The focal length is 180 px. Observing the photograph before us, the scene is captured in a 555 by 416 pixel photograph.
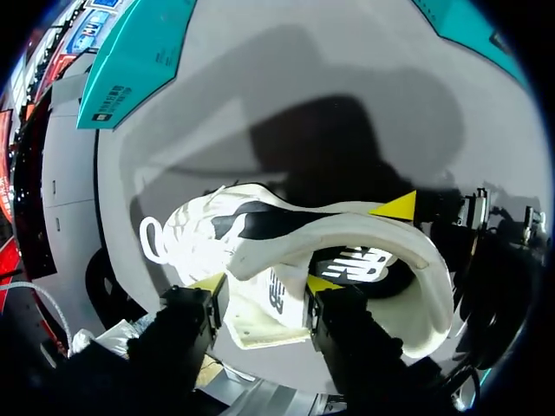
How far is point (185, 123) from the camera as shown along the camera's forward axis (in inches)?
9.10

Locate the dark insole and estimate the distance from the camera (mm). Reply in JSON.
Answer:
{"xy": [355, 264], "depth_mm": 129}

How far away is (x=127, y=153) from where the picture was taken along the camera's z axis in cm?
32.8

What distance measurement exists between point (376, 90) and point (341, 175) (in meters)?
0.10

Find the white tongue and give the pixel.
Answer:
[270,300]

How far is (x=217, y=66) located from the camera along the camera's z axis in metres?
0.19

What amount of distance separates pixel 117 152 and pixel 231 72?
1.376ft

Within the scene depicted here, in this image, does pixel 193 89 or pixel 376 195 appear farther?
pixel 193 89

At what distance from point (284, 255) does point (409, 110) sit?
173 mm

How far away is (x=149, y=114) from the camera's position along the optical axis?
0.891ft

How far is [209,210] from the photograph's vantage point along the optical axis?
6.56 inches

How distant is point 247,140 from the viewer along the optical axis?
0.19 meters

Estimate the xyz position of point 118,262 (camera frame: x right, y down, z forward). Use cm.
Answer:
(-58.1, 20.8, 49.4)

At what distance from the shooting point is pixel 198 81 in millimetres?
211

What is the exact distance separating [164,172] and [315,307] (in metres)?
0.29

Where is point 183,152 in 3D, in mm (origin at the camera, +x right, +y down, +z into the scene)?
(-129, -81, 239)

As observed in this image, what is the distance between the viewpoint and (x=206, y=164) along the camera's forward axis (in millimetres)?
223

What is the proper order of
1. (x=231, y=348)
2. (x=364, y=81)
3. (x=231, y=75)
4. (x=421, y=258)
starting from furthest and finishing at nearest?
(x=231, y=348) → (x=231, y=75) → (x=364, y=81) → (x=421, y=258)

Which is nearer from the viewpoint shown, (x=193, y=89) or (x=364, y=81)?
(x=364, y=81)
